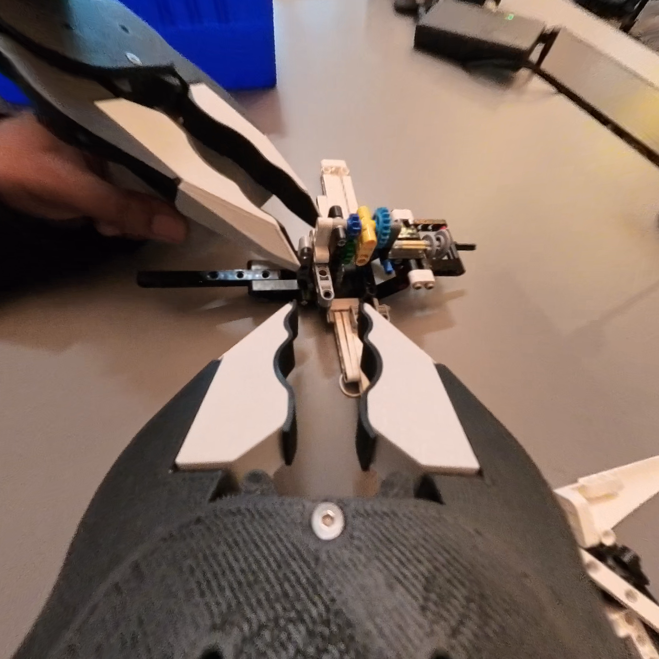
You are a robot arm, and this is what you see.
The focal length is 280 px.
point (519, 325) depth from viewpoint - 19.4 centimeters.
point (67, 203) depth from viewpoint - 14.1 centimeters.
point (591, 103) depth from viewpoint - 30.3 centimeters.
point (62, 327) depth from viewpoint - 18.3 centimeters.
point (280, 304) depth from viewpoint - 19.6 centimeters.
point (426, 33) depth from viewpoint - 31.9 centimeters.
